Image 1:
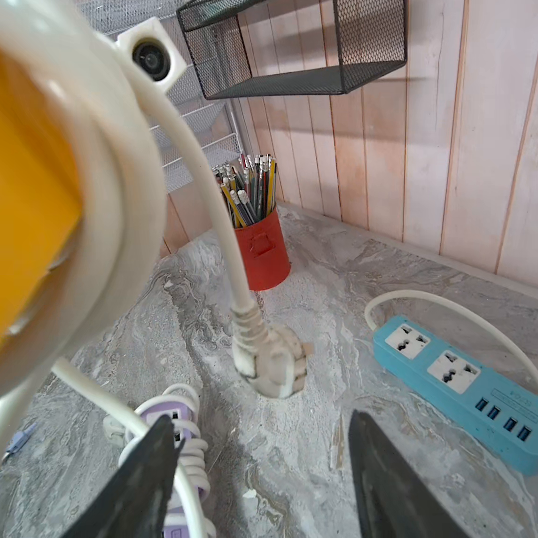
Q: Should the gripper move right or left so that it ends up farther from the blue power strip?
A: left
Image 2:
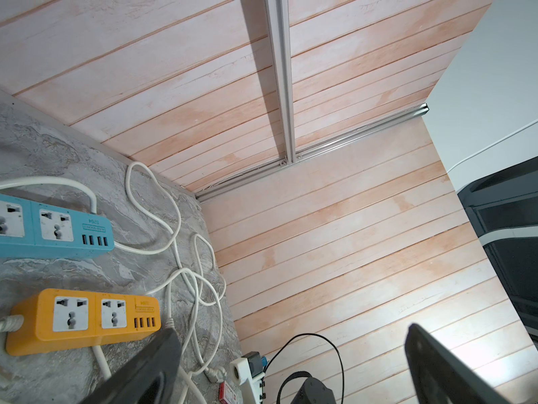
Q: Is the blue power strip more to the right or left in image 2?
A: left
